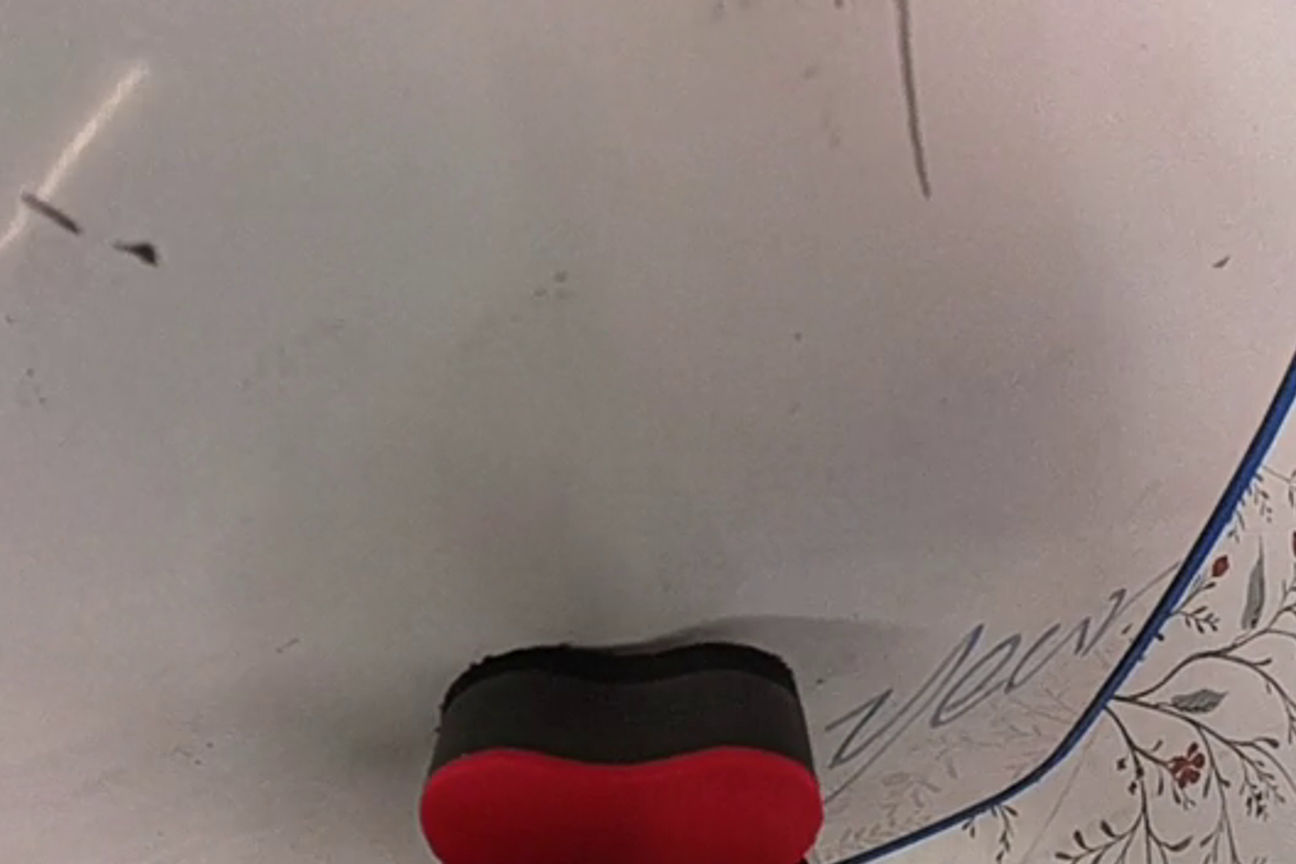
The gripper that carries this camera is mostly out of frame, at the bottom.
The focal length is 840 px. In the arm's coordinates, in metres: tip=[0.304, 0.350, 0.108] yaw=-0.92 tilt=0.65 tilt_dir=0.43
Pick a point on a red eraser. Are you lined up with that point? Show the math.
Red eraser: at (622, 786)
Spot straight below the gripper: (624, 840)
Offset right in the image ≈ -0.004 m
Offset up in the image ≈ 0.014 m
Image right, in the arm's axes = (cos(yaw), sin(yaw)) = (cos(-0.92), sin(-0.92)) = (0.606, -0.796)
Image up, in the arm's axes = (-sin(yaw), cos(yaw)) = (0.796, 0.606)
Move = offset right * image right + offset up * image up = -0.004 * (0.606, -0.796) + 0.014 * (0.796, 0.606) = (0.009, 0.012) m
Goal = tip + move = (0.304, 0.350) + (0.009, 0.012) = (0.313, 0.362) m
Length of the move = sqrt(0.009^2 + 0.012^2) = 0.015 m
Lined up (within 0.02 m)? 0.015 < 0.02, so yes
